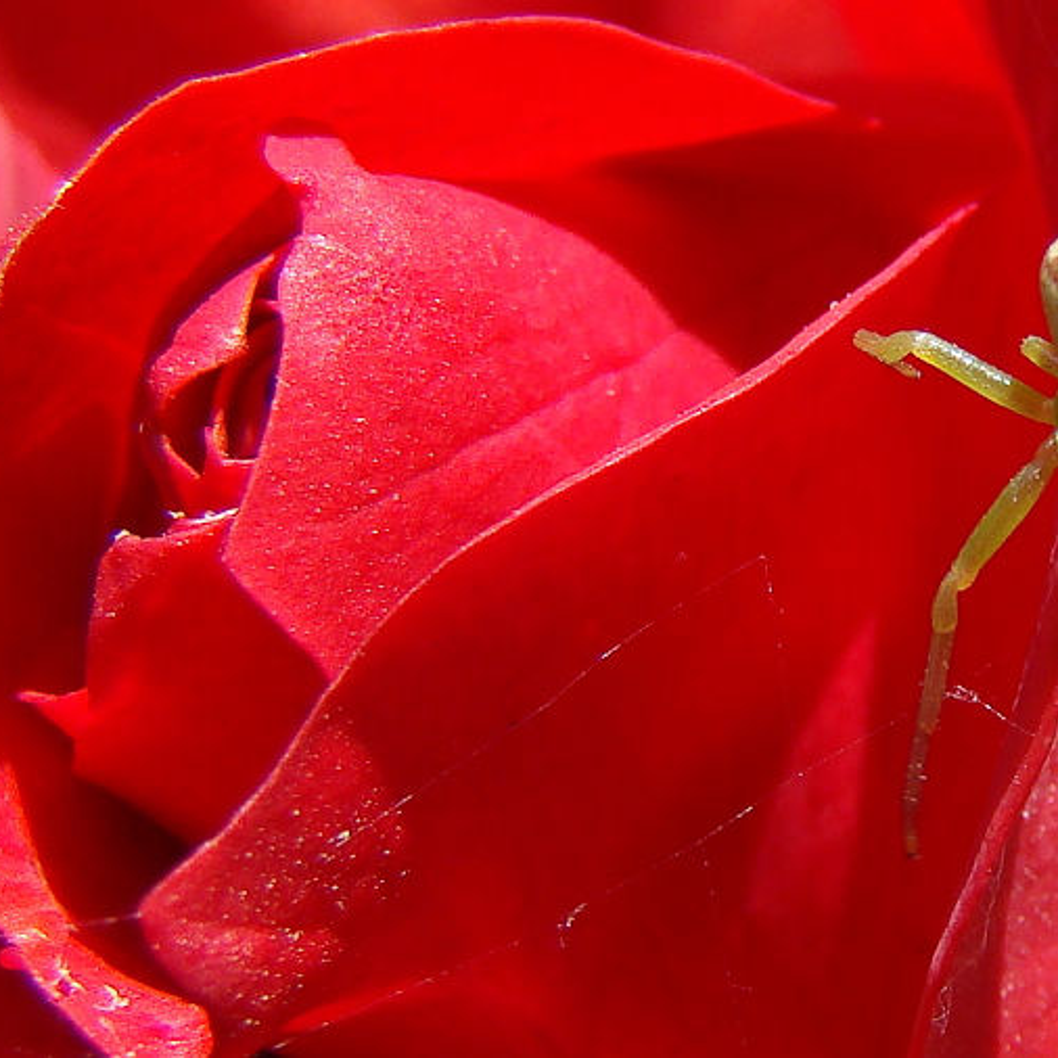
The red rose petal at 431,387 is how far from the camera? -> 6.9 cm
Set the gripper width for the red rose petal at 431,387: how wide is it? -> 1.1 cm
